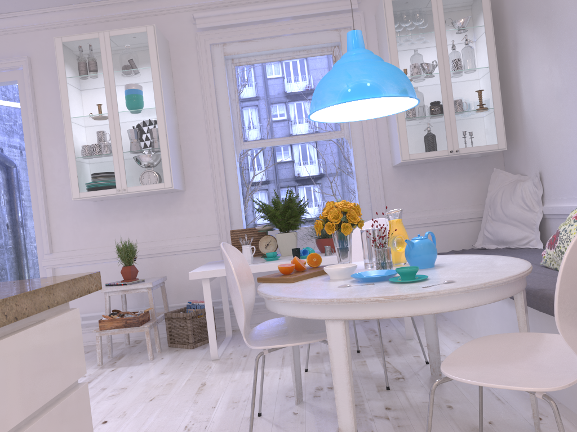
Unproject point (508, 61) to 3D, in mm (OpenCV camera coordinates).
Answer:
(1738, -1226, 3947)

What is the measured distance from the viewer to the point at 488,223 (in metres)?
3.99

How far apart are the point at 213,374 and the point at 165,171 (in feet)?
5.49

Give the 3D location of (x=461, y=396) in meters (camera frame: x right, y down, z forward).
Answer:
(0.80, 0.84, 2.31)

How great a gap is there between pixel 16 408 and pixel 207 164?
141 inches

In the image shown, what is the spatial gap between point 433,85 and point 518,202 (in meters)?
1.10

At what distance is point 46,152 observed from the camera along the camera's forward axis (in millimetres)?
4379

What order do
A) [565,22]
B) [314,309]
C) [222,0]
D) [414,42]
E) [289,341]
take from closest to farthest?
1. [314,309]
2. [289,341]
3. [565,22]
4. [414,42]
5. [222,0]

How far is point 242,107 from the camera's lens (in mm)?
4471

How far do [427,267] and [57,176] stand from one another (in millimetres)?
3487

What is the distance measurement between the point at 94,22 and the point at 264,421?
3.70 meters

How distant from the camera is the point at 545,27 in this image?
3.33 metres

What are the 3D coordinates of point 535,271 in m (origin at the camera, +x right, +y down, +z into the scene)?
(1.29, 0.29, 2.61)

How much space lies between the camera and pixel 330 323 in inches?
68.0

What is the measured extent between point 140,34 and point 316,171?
4099mm

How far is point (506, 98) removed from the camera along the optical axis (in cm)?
406

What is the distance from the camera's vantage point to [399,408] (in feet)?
7.42

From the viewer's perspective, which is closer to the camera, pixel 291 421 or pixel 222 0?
pixel 291 421

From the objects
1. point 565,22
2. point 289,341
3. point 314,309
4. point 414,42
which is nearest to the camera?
point 314,309

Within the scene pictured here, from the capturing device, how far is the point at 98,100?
396cm

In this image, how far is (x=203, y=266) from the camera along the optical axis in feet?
11.9

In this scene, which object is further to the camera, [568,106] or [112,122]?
[112,122]

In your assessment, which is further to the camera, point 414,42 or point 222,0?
point 222,0
